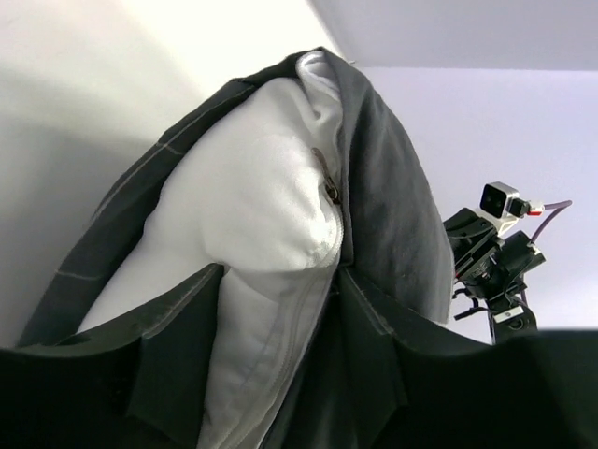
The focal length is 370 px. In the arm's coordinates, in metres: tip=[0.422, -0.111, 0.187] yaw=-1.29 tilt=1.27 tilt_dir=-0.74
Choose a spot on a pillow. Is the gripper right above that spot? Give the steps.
Pillow: pixel (252, 207)
Going straight down, the gripper lands at: (281, 271)
Offset right in the image ~ -0.011 m
Offset up in the image ~ 0.030 m
Image right, in the arm's axes = (cos(yaw), sin(yaw)) = (cos(-1.29), sin(-1.29)) = (0.277, -0.961)
Image up, in the arm's axes = (-sin(yaw), cos(yaw)) = (0.961, 0.277)
Move = offset right * image right + offset up * image up = -0.011 * (0.277, -0.961) + 0.030 * (0.961, 0.277) = (0.026, 0.019) m
Target = tip + move = (0.422, -0.111) + (0.026, 0.019) = (0.448, -0.092) m
Distance to move = sqrt(0.026**2 + 0.019**2) = 0.032 m
Lined up (within 0.02 m)? 0.032 >= 0.02, so no
